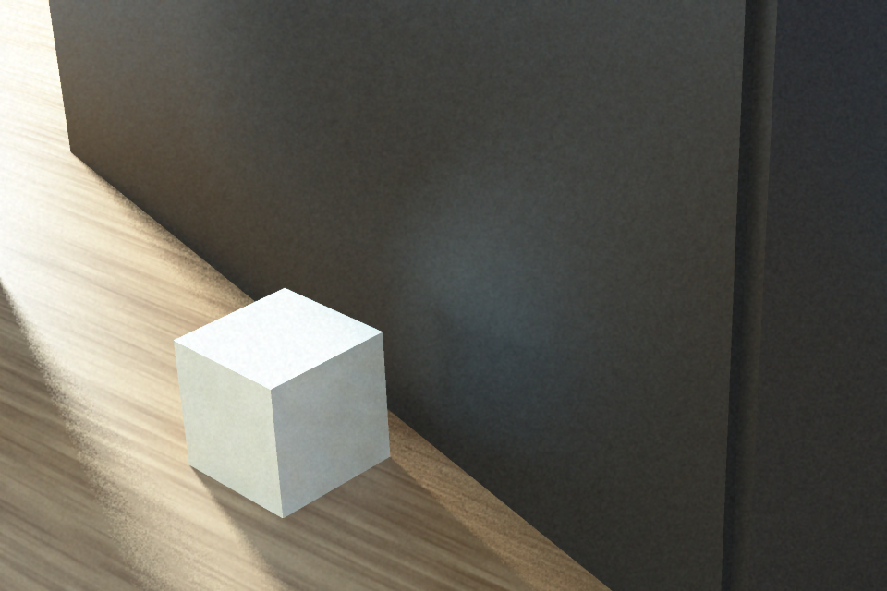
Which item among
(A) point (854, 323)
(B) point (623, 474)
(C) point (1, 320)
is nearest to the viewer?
(A) point (854, 323)

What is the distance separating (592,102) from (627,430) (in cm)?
9.7

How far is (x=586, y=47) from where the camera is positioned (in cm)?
47.6

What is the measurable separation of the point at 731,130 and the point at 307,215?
0.833 feet

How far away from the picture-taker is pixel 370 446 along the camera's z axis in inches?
23.96

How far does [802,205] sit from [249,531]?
22.8cm

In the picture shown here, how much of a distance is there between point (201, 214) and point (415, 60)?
8.48 inches

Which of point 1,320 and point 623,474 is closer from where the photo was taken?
point 623,474

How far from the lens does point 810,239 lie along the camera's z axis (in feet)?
1.48

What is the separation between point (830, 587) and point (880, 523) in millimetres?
24

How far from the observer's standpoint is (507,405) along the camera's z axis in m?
0.57

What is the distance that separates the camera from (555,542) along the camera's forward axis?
56.8 cm

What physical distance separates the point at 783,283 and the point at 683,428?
0.06m

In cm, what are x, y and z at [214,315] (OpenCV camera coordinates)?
(-9.2, 0.8, 71.5)

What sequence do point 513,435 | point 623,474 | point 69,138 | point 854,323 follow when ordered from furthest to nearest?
point 69,138 > point 513,435 > point 623,474 > point 854,323

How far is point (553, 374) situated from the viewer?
1.768 feet

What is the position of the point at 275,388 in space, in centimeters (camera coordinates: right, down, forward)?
(-5.3, 2.9, 56.6)

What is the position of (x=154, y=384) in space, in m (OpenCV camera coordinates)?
(-0.108, 0.033, 0.668)

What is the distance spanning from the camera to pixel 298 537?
1.893 feet

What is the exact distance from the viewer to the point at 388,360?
0.63 meters

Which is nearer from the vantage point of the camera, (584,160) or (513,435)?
(584,160)

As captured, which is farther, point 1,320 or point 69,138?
point 69,138

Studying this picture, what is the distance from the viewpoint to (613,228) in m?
0.49
